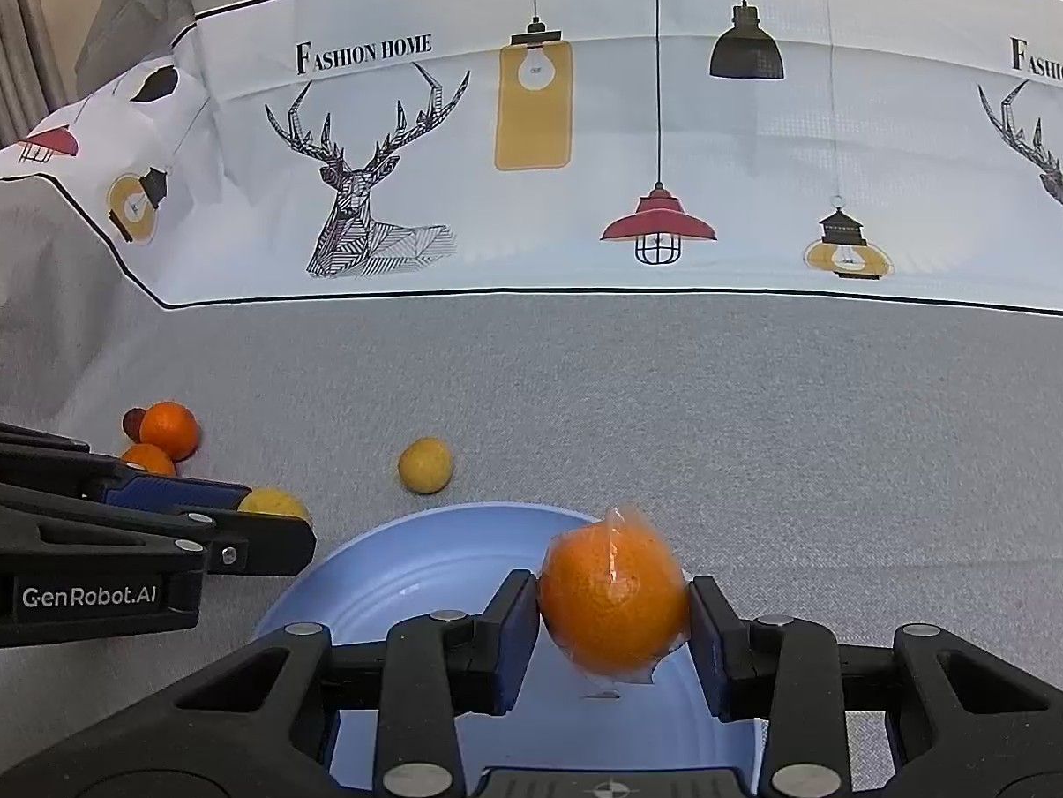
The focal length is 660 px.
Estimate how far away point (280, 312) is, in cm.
44.4
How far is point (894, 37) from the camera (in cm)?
42.8
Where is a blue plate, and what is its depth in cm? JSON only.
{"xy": [440, 558], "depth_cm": 27.6}
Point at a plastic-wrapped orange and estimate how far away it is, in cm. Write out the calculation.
Location: (611, 590)
Edges: (579, 528), (650, 670)
Span in pixels = √((650 - 579)² + (670 - 528)²) = 159 px
Actual span ≈ 3.5 cm
Distance from the camera = focal length · actual span / span in pixels = 660 · 3.5 / 159 = 14.5 cm
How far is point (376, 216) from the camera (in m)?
0.498
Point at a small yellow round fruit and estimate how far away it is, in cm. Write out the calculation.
Location: (425, 466)
Edges: (425, 437), (425, 493)
Span in pixels = 493 - 437 = 56 px
Actual span ≈ 2.8 cm
Distance from the camera = focal length · actual span / span in pixels = 660 · 2.8 / 56 = 33.0 cm
